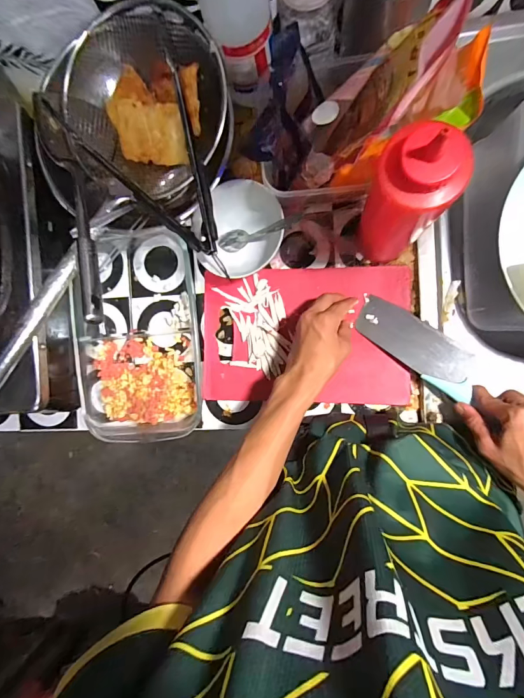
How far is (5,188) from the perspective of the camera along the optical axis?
0.421 metres

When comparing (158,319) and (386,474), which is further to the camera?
(158,319)

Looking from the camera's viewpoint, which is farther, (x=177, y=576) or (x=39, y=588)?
(x=39, y=588)

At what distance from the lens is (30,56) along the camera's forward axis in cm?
46.4

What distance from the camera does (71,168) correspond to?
441 mm

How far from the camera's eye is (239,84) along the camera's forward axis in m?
0.435

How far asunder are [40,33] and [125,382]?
445mm

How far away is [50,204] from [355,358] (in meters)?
0.456

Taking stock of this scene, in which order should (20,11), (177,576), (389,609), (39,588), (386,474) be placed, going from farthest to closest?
1. (39,588)
2. (20,11)
3. (386,474)
4. (177,576)
5. (389,609)

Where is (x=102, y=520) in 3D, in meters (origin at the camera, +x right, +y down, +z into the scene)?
(-0.627, 0.676, 1.401)

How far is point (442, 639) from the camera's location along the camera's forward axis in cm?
21.8

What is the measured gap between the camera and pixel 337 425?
43.0 cm

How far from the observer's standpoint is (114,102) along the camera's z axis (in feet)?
1.417

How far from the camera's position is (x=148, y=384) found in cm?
50.5

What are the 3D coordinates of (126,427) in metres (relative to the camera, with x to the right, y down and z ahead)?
(-0.195, 0.113, 0.510)

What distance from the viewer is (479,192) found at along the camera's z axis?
49.4 cm

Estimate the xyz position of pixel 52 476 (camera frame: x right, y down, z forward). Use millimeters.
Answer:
(-839, 509, 1424)

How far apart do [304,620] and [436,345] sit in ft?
1.105

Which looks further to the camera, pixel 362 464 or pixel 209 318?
pixel 209 318

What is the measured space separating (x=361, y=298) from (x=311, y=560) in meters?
0.320

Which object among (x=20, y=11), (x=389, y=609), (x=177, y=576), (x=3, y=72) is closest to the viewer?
(x=389, y=609)

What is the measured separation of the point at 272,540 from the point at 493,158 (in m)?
0.528

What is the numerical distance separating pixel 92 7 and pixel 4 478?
64.22 inches
